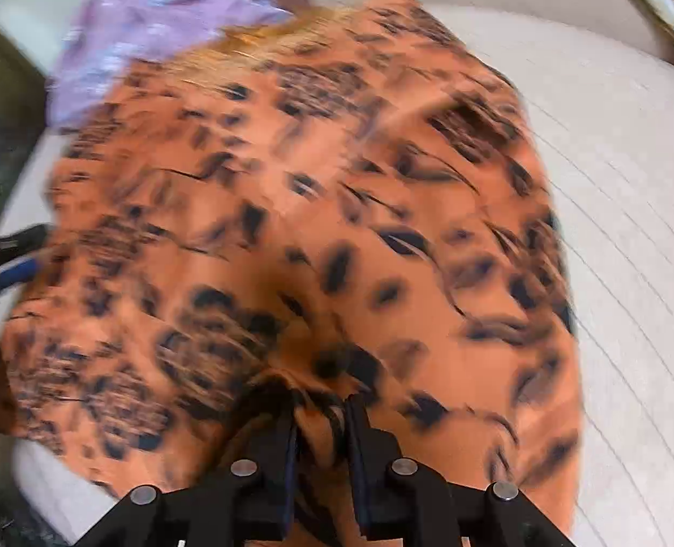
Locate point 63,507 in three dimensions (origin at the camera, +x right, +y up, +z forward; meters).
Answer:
(-0.234, -0.193, 0.152)

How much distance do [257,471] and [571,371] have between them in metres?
0.160

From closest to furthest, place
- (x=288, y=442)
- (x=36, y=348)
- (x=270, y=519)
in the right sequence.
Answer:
(x=270, y=519) < (x=288, y=442) < (x=36, y=348)

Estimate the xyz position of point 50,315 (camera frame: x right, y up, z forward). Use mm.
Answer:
(-207, -24, 171)

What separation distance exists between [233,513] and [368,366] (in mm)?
86

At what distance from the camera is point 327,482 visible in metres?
0.103

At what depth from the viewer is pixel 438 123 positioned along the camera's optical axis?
196 millimetres

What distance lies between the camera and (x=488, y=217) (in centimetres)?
16.8

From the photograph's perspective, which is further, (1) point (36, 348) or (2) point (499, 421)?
(1) point (36, 348)

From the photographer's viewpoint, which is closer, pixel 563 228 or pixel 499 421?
pixel 499 421

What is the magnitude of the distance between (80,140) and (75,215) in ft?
0.387

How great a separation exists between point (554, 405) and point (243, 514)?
0.502 feet

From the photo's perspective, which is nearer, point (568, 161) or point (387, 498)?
point (387, 498)

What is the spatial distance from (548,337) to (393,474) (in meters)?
0.123

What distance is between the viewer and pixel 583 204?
0.582 feet

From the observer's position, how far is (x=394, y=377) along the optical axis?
0.131 m

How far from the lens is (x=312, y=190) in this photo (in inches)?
7.24

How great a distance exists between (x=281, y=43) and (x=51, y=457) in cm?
45.4

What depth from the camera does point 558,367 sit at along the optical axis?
13.8cm

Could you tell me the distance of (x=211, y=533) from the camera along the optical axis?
4.8 cm

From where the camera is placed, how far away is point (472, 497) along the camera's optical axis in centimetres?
6.2

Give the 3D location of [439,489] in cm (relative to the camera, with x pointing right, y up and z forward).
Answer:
(2.5, -4.9, 6.2)

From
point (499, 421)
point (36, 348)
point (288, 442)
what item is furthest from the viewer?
point (36, 348)
